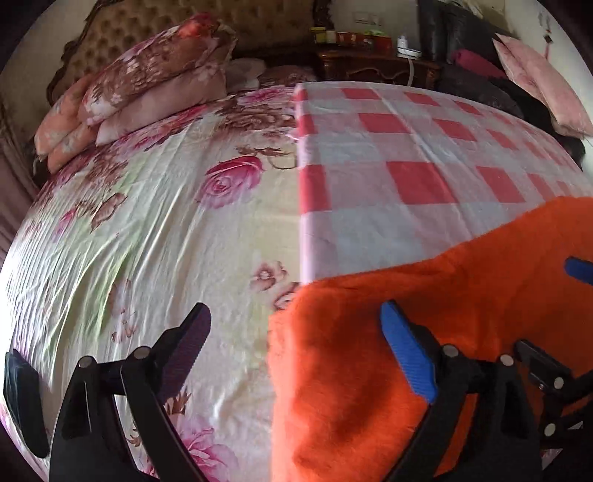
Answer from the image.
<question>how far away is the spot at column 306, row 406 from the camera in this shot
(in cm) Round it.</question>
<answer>The camera is 9 centimetres from the spot at column 306, row 406.</answer>
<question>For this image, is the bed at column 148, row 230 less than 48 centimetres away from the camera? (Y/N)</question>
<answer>Y</answer>
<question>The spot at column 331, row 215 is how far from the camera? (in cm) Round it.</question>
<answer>Its depth is about 15 centimetres.</answer>
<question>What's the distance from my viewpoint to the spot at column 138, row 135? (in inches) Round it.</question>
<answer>Its depth is about 25 inches.</answer>
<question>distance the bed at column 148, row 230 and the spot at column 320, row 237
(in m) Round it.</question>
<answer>It's about 0.32 metres.</answer>
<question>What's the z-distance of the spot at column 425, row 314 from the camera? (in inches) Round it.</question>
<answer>Maybe 4 inches.</answer>
